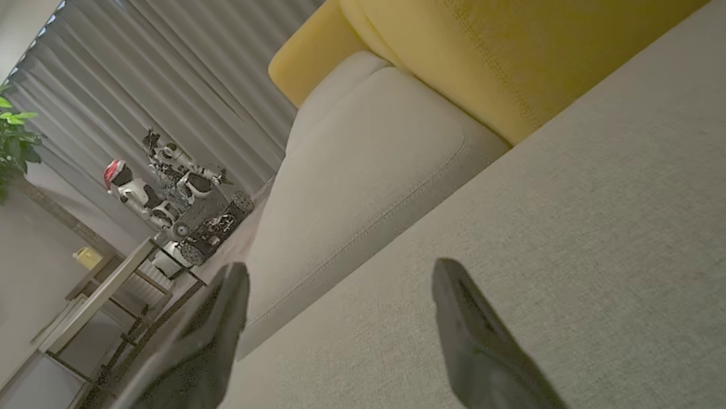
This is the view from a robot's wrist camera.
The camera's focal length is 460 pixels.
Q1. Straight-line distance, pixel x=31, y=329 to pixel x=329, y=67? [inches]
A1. Looks like 99.0 inches.

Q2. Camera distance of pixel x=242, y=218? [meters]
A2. Approximately 3.550 meters.

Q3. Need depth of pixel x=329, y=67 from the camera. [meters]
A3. Roughly 2.914 meters from the viewpoint.

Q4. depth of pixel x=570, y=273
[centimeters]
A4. It's 26.9 centimeters away.

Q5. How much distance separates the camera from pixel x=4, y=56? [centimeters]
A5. That's 354.6 centimeters.

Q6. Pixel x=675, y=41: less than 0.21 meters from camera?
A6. Nope.

